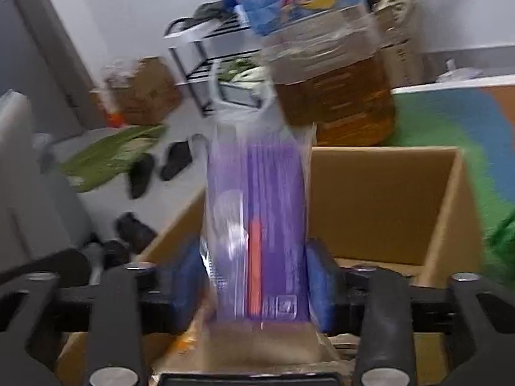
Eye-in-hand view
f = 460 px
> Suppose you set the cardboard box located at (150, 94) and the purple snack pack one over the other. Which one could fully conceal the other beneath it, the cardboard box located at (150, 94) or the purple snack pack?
the cardboard box
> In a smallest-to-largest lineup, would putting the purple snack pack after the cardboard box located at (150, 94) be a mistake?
yes
